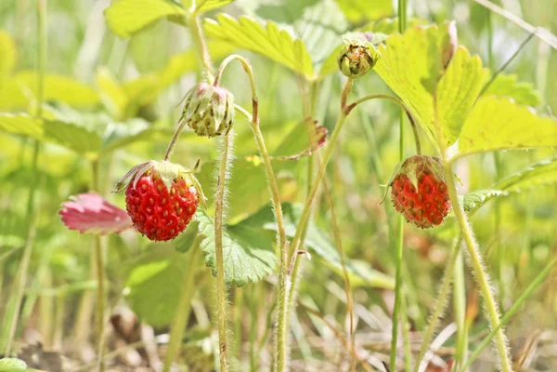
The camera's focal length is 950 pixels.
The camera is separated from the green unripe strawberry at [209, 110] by 6.4 inches.
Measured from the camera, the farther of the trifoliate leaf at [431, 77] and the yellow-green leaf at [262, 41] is the yellow-green leaf.
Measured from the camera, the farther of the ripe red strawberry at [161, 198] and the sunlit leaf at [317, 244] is the sunlit leaf.
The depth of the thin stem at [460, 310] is 8.2 inches.
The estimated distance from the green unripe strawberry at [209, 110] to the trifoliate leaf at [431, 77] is 1.5 inches.
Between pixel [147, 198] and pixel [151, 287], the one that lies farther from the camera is pixel [151, 287].
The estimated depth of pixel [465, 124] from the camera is 6.3 inches.
